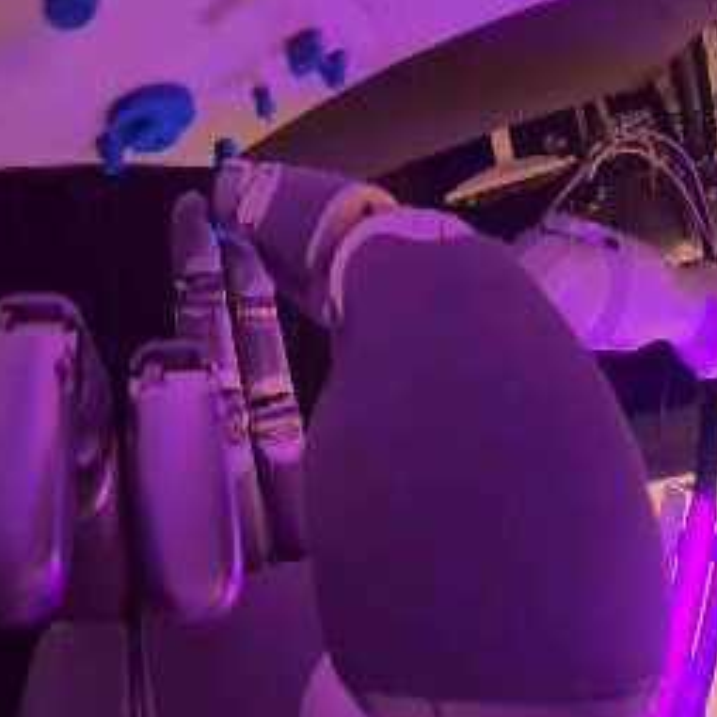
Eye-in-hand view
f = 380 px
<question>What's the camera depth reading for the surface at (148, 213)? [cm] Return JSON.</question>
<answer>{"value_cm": 30.4}</answer>
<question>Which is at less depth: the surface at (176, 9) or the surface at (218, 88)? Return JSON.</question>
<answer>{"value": "surface at (176, 9)"}</answer>
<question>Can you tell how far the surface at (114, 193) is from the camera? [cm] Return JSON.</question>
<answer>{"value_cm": 27.0}</answer>
